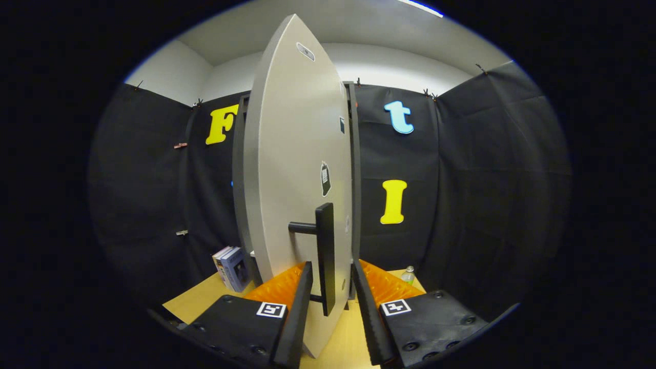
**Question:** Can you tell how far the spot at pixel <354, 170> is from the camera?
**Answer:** 16.0 inches

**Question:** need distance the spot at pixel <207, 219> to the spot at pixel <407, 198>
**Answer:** 50.9 inches

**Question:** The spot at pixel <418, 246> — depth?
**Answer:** 38.5 inches

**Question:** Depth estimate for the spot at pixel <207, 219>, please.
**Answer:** 34.7 inches

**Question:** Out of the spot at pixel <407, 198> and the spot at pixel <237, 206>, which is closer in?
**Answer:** the spot at pixel <237, 206>

